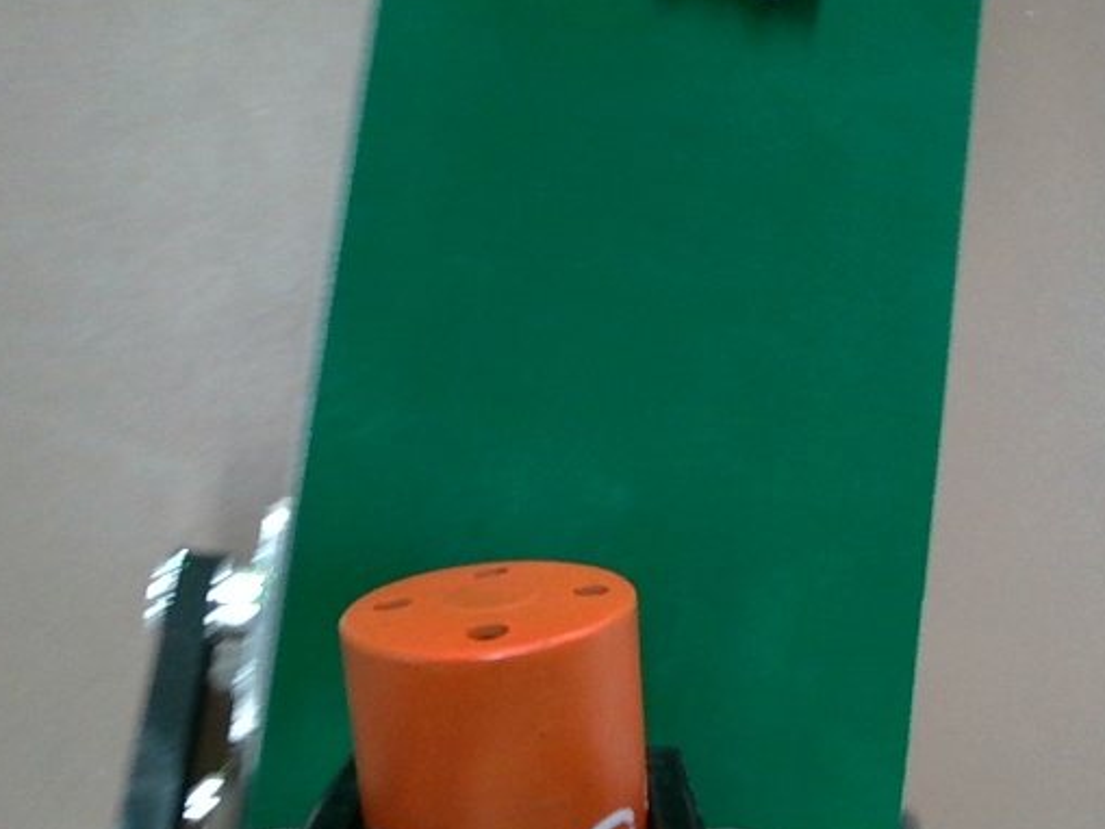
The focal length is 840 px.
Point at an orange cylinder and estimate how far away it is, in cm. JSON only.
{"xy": [493, 673], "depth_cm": 10.8}
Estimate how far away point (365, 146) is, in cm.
17.6
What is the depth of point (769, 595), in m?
0.191
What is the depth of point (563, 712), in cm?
11.2
